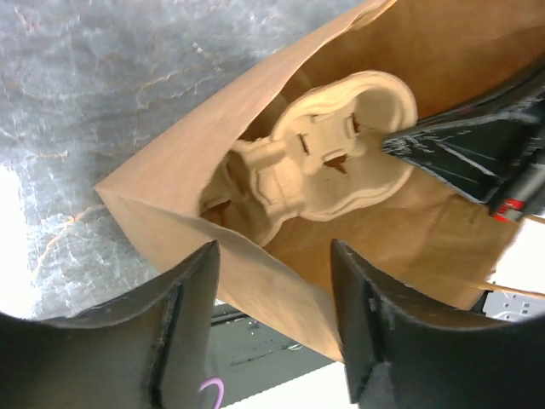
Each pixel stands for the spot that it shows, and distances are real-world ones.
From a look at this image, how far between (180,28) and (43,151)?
199mm

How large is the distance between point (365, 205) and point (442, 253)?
6.5 cm

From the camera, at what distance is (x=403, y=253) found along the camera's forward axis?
256 mm

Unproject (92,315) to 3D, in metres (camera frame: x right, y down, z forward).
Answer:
(-0.038, 0.023, 0.069)

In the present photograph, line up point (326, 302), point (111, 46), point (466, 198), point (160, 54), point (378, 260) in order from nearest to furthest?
1. point (326, 302)
2. point (466, 198)
3. point (378, 260)
4. point (111, 46)
5. point (160, 54)

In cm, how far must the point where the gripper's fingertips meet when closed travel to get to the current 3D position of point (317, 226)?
15.6

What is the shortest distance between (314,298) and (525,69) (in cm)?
18.0

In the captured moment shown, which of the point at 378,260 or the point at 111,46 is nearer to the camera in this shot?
the point at 378,260

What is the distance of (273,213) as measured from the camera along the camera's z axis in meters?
0.250

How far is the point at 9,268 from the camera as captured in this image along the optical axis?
310mm

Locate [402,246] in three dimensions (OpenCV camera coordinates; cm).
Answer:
(9.7, 3.2, 25.8)

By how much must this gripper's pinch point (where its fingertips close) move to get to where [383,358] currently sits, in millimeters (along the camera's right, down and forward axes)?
(26, 17, -72)

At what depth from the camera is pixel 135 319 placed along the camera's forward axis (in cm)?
6.6

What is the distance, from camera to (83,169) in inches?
13.28

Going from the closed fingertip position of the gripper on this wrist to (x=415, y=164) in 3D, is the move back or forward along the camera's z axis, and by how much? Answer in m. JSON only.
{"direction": "forward", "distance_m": 0.091}

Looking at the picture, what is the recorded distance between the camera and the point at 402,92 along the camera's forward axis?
0.729 ft

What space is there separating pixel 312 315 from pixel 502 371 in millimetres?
119

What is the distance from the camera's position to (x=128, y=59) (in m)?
0.354

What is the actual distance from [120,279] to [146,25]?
280 millimetres

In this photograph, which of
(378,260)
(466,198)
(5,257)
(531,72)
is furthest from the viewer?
(5,257)

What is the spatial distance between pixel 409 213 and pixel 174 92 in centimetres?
28.7

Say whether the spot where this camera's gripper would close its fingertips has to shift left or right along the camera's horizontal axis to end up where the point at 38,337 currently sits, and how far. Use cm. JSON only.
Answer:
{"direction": "left", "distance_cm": 2.9}

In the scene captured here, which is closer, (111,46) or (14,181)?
(14,181)

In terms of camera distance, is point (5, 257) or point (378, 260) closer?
point (378, 260)

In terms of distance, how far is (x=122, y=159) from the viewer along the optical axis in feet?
1.167

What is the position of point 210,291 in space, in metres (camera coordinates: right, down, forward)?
(-0.026, 0.034, 0.130)

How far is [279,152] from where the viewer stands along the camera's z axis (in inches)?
9.04
